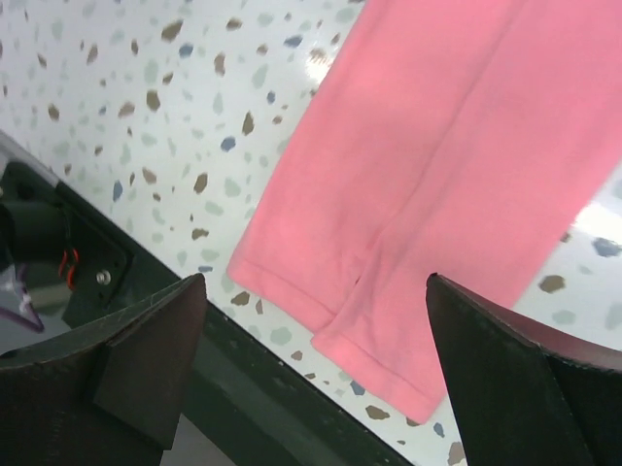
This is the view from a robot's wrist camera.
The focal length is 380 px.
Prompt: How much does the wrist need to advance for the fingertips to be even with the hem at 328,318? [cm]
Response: 7.3

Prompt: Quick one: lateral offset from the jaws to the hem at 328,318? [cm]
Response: right 0.9

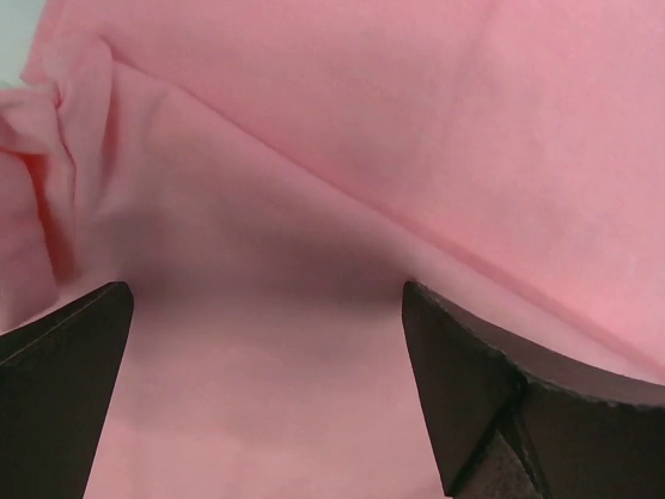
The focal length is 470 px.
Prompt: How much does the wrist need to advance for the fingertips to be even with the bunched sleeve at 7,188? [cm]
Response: 1.6

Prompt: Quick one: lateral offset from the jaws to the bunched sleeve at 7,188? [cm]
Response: left 7.4

